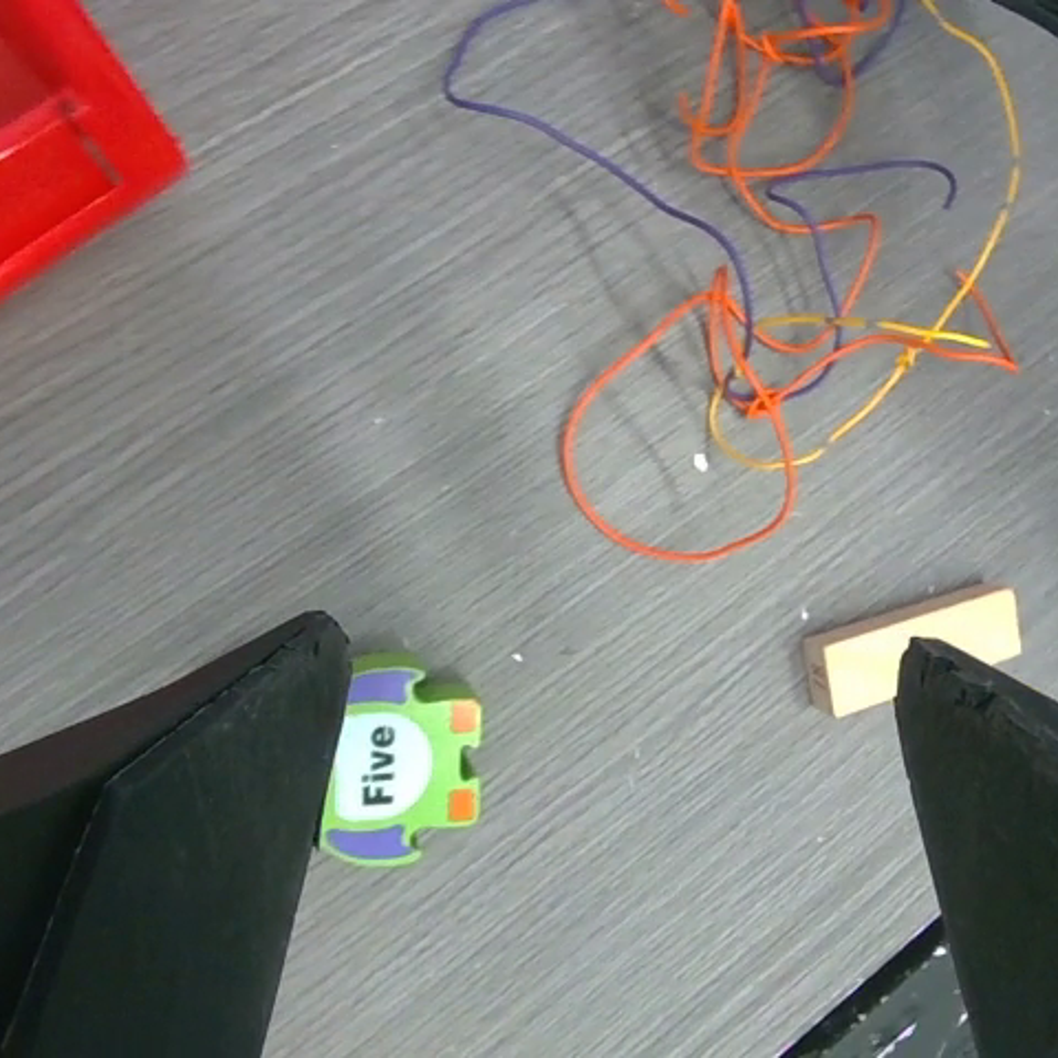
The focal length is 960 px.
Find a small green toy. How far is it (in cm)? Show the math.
Position in the image: (402, 781)
Edges: (390, 865), (426, 673)
Size in pixels = sqrt((426 - 390)^2 + (865 - 673)^2) = 195 px
Actual size: about 5.2 cm
Distance = focal length * actual size / size in pixels = 960 * 5.2 / 195 = 25.6 cm
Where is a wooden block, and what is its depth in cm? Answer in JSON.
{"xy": [849, 655], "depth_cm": 30.3}
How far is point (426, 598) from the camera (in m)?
0.27
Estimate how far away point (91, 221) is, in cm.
20.6
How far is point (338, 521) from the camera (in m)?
0.26
